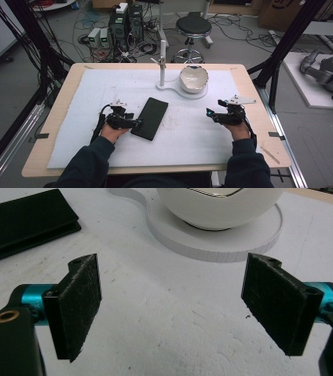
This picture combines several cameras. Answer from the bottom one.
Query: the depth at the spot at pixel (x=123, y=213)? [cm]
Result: About 28.5cm.
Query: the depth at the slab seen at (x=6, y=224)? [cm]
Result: About 24.1cm.
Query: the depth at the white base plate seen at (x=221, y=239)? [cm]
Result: About 23.3cm.
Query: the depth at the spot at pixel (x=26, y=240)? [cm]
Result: About 23.0cm.
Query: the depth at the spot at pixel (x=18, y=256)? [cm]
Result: About 22.9cm.
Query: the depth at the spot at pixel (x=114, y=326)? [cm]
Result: About 17.8cm.
